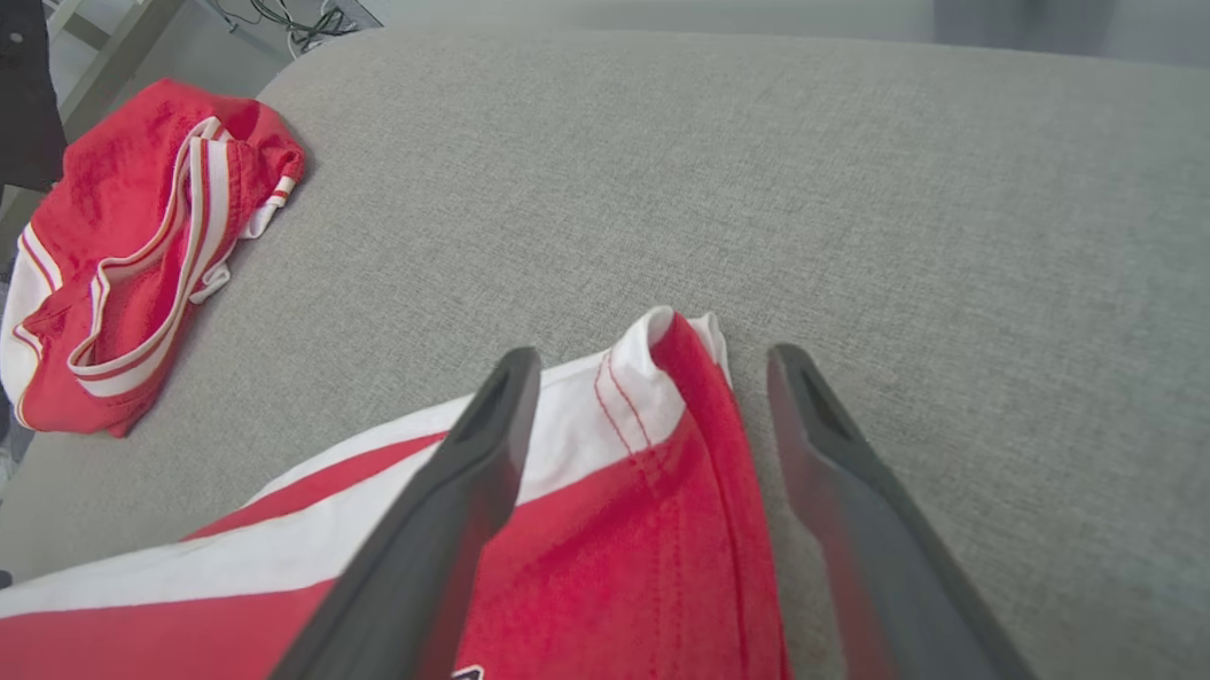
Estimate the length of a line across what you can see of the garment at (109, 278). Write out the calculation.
Real span ≈ 20.4 cm
Opposite edges: (17, 417), (228, 99)
Span in the image = √((228 - 17)² + (417 - 99)²) = 382 px
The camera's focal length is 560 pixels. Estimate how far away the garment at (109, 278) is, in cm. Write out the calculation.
Depth = focal length × real span / span in the image = 560 × 20.4 / 382 = 29.9 cm
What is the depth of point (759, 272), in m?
0.149
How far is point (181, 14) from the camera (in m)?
1.733
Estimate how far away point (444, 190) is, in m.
0.227
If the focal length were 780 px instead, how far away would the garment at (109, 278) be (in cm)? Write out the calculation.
Depth = focal length × real span / span in the image = 780 × 20.4 / 382 = 41.7 cm
